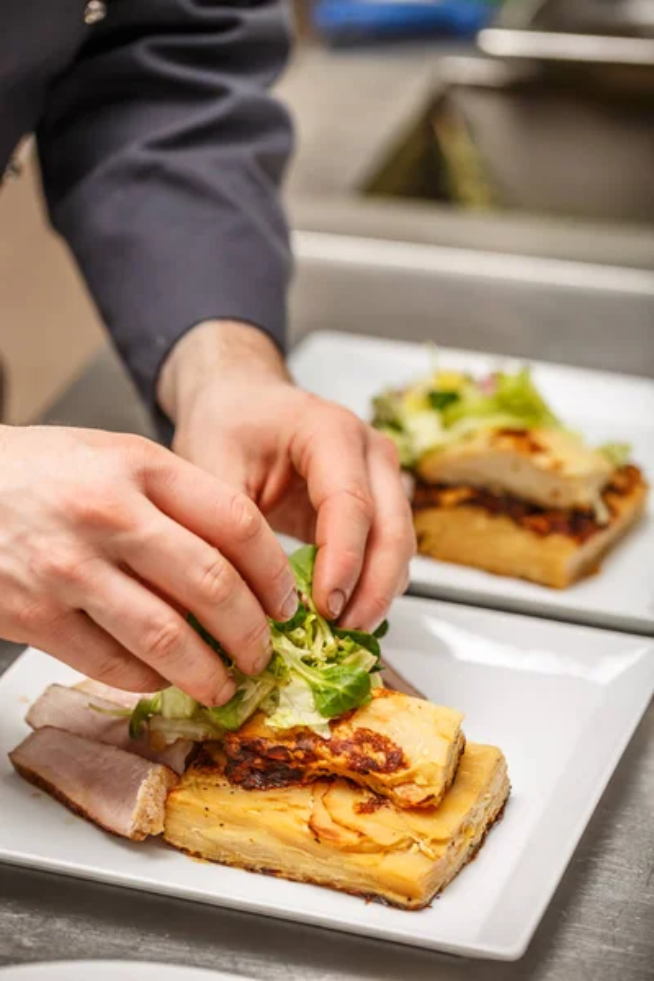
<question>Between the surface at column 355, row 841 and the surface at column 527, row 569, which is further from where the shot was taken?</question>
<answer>I'd go with the surface at column 527, row 569.</answer>
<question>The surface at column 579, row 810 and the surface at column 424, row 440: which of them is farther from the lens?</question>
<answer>I'd go with the surface at column 424, row 440.</answer>
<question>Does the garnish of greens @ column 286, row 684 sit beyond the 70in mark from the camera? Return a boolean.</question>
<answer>False</answer>
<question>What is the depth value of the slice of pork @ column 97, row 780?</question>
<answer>Estimated at 32.4in.</answer>
